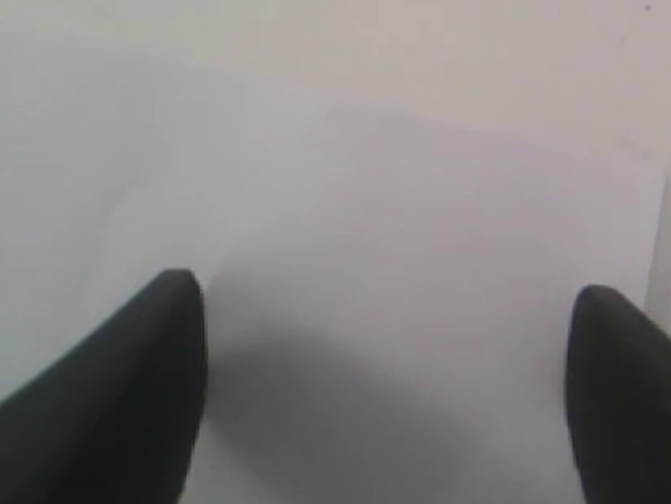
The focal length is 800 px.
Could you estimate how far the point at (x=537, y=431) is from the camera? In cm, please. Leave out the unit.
13.1
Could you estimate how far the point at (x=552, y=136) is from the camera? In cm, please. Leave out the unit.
13.3
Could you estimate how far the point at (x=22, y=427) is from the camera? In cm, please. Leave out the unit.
8.3
